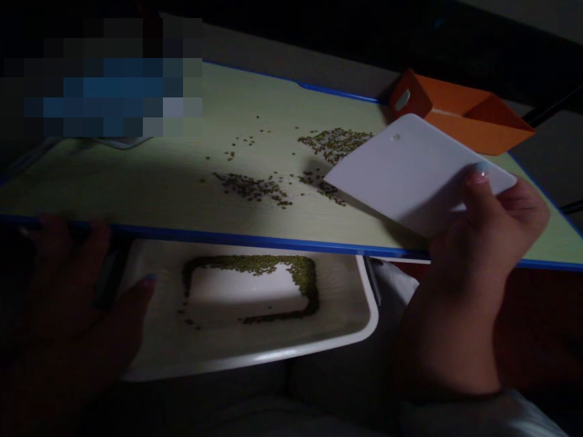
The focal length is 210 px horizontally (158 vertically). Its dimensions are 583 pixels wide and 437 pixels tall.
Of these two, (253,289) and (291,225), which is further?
(253,289)

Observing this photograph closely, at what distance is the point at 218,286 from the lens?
0.962 feet

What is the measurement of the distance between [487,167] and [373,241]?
0.378ft

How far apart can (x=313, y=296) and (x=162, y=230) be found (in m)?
0.239

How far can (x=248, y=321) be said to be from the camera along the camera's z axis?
0.275 m

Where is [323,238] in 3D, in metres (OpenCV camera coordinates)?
(0.031, 0.025, 0.198)

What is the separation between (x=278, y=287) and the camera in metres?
0.310

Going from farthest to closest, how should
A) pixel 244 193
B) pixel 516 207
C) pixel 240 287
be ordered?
pixel 240 287
pixel 244 193
pixel 516 207

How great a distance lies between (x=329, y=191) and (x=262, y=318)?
242 mm

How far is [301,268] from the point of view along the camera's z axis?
1.094ft

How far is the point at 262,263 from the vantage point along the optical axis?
325 mm

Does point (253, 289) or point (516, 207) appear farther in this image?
point (253, 289)

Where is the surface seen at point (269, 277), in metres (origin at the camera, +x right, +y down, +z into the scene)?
(-0.032, 0.119, 0.316)

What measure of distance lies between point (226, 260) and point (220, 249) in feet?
0.082

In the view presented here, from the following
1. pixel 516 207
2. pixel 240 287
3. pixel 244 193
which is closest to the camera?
pixel 516 207

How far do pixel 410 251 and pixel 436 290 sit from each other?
0.169 feet

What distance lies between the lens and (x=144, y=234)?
185 mm

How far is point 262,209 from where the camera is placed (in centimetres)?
21.2

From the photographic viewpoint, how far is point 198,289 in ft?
0.937

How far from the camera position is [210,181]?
0.735ft

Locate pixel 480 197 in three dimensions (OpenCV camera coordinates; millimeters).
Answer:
(137, -20, 143)

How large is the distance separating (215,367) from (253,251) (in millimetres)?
189
